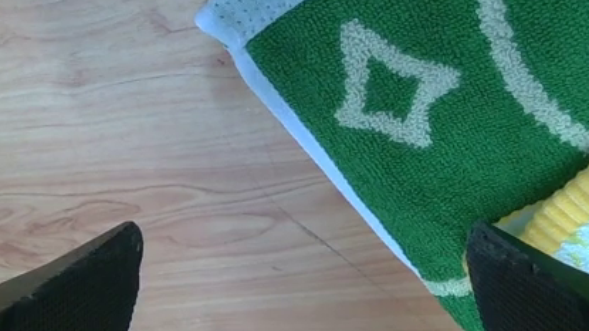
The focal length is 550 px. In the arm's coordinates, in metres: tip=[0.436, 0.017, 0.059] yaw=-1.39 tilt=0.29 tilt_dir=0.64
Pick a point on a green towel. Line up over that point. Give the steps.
Green towel: at (467, 23)
Going straight down, the gripper lands at: (320, 155)
Gap right in the image ≈ 0.039 m
Gap up in the image ≈ 0.047 m
Image right, in the arm's axes = (cos(yaw), sin(yaw)) = (cos(-1.39), sin(-1.39)) = (0.180, -0.984)
Image up, in the arm's axes = (-sin(yaw), cos(yaw)) = (0.984, 0.180)
Move = gap right · image right + gap up · image up = 0.039 · (0.180, -0.984) + 0.047 · (0.984, 0.180) = (0.053, -0.030) m
Goal = tip + move = (0.436, 0.017) + (0.053, -0.030) = (0.489, -0.013) m
Distance to move = √(0.053² + (-0.030)²) = 0.061 m
Lined up already (within 0.02 m)? 0.061 ≥ 0.02, so no
